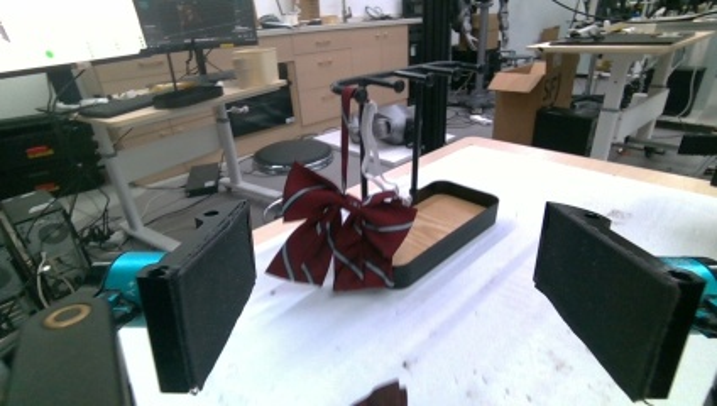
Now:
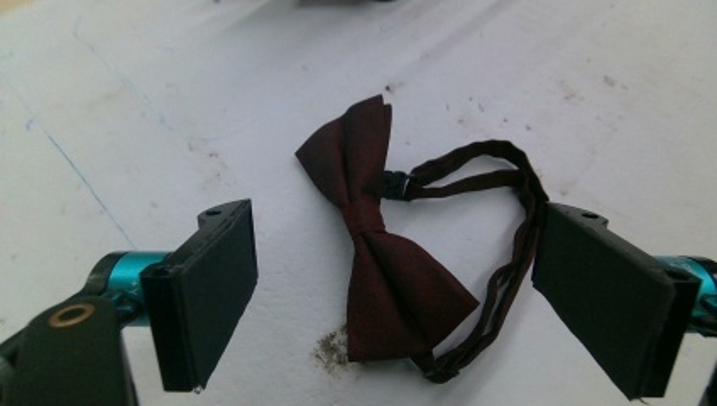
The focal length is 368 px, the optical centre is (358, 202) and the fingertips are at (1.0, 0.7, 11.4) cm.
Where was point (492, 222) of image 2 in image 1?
out of view
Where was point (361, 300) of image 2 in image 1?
out of view
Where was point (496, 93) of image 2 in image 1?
[495, 366]
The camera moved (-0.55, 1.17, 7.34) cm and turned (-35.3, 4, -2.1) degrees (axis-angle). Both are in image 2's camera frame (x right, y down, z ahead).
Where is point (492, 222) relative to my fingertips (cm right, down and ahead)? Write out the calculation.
Match in image 1: out of view, so can't triangulate
Depth: about 19.3 cm
Right of the camera = (x - centre x) * depth / focal length = (492 - 358) * 19.3 / 368 = 7.0 cm
Down from the camera = (y - centre y) * depth / focal length = (222 - 202) * 19.3 / 368 = 1.0 cm
From the fingertips = (right, down, depth) - fingertips = (7.0, 1.0, 19.3) - (1.0, 0.7, 11.4) = (6.0, 0.3, 7.9) cm
Between the fingers? no
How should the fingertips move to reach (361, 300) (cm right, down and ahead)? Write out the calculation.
Match in image 1: out of view, so can't triangulate
Depth: about 15.9 cm
Right of the camera = (x - centre x) * depth / focal length = (361 - 358) * 15.9 / 368 = 0.1 cm
Down from the camera = (y - centre y) * depth / focal length = (300 - 202) * 15.9 / 368 = 4.2 cm
From the fingertips = (right, down, depth) - fingertips = (0.1, 4.2, 15.9) - (1.0, 0.7, 11.4) = (-0.9, 3.5, 4.5) cm
Between the fingers? no
